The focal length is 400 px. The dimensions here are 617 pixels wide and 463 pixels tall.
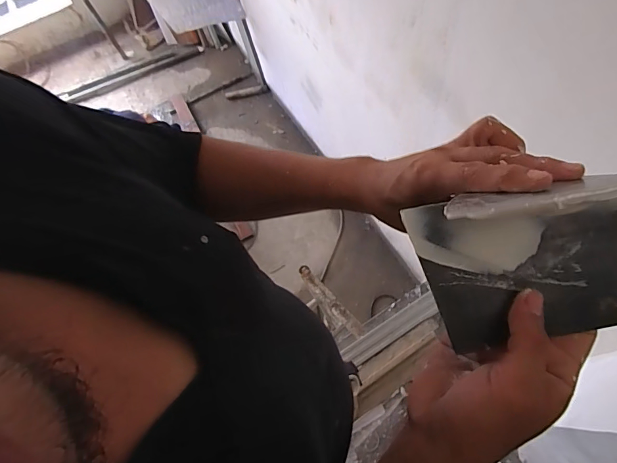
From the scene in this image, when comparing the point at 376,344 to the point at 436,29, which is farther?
the point at 376,344

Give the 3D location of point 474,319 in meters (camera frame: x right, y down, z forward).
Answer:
(0.108, 0.057, 0.249)

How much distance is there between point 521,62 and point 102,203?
3.927 ft

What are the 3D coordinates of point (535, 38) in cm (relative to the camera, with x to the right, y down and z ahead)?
(63.7, -53.9, 106.1)

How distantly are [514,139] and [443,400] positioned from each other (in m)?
0.198

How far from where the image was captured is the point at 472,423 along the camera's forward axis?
226 millimetres

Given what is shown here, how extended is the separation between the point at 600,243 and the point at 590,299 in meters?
0.038

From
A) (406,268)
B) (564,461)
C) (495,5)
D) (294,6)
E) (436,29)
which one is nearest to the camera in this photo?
(564,461)

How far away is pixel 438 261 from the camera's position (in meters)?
0.248

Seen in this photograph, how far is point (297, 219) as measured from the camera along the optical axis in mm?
2886

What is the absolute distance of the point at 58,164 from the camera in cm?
30.9

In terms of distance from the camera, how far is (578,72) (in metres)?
1.031

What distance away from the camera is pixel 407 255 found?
2.684 m

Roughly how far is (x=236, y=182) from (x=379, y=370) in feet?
3.768

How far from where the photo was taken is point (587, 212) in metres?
0.245

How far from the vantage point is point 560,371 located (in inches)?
9.01

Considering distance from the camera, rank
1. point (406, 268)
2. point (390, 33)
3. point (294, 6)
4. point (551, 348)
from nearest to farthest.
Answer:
point (551, 348), point (390, 33), point (294, 6), point (406, 268)

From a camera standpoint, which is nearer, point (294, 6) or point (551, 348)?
point (551, 348)

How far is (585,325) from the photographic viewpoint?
9.46 inches

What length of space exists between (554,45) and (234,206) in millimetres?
1092

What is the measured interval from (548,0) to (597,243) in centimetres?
106.5

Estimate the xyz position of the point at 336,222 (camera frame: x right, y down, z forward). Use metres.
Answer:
(0.209, -0.060, 2.793)
